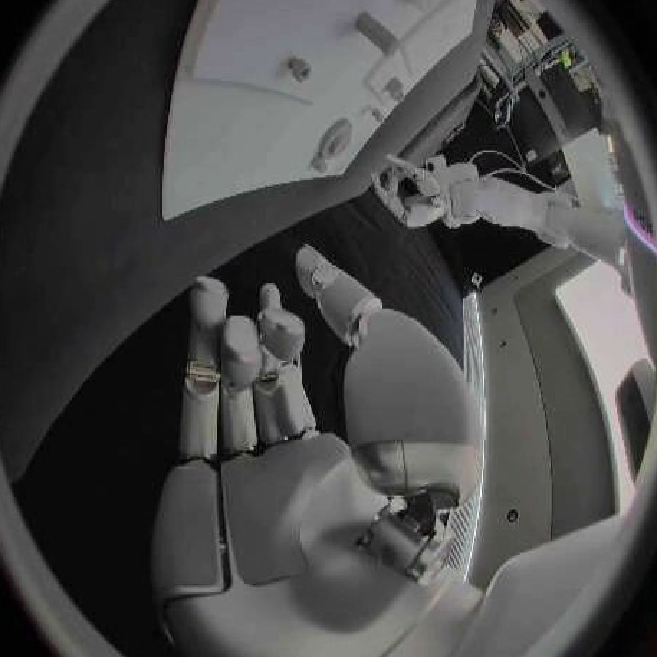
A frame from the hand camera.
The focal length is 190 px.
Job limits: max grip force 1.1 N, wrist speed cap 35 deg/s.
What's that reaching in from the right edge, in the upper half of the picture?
Another robot arm and hand

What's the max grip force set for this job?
1.1 N

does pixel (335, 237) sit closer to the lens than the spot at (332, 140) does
No

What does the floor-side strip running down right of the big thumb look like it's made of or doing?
A bright, glowing light strip

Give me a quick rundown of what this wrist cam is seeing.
A pale jointed robot hand fills the lower part of the fisheye view, over a dark background. A second robot arm and hand reach in from the right, and a light surface with a few small items on it is at the top. Cables and cluttered gear show in the top right corner.

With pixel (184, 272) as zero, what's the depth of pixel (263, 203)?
Seen from the camera, pixel (263, 203) lies further off than pixel (184, 272) by about 4.8 cm.

